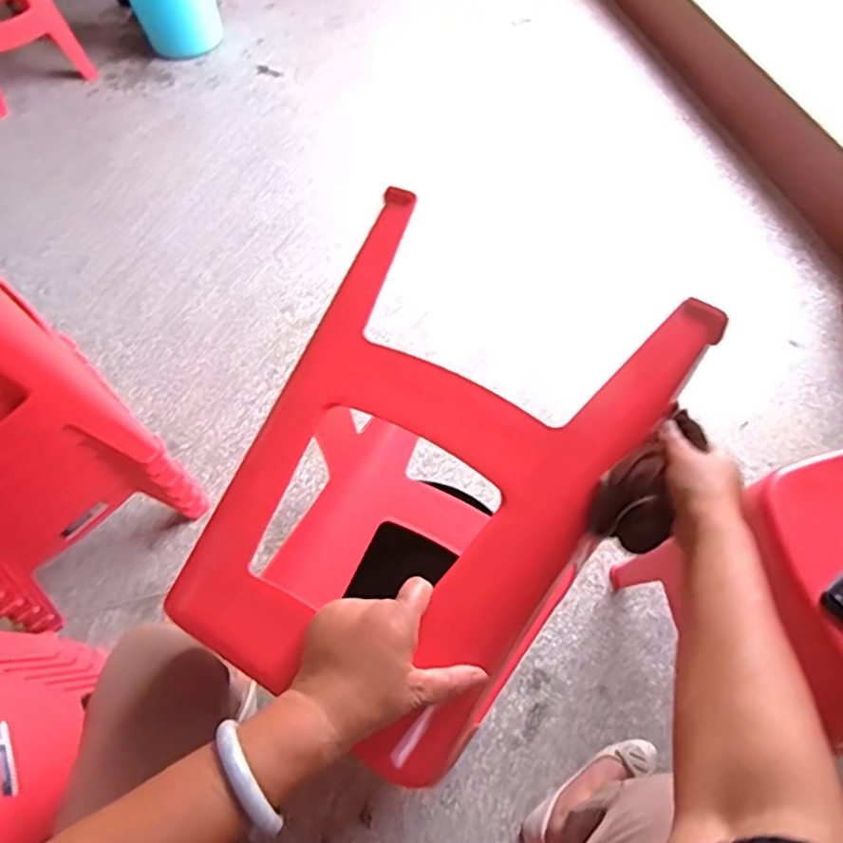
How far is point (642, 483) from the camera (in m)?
0.512
